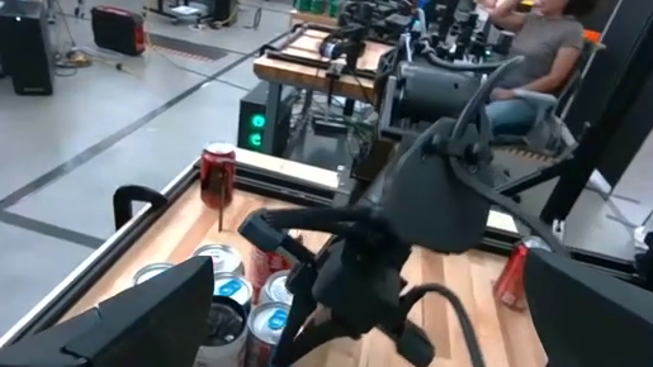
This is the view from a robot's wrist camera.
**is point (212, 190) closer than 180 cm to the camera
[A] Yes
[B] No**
[A]

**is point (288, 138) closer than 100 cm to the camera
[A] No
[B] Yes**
[A]

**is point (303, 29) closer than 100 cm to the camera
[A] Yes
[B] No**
[B]

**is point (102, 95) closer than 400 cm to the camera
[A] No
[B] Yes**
[B]

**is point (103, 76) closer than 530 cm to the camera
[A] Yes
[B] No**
[A]

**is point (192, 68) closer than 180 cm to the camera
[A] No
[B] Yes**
[A]

